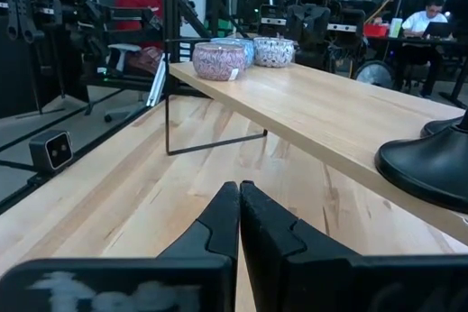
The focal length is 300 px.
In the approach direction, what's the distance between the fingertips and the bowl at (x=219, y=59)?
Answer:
0.241 m
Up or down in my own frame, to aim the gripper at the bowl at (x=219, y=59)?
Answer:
up
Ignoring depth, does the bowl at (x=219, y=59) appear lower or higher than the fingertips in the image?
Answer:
higher
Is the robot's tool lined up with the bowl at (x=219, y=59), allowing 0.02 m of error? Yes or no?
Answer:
no
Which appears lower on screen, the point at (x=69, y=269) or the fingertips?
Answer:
the point at (x=69, y=269)
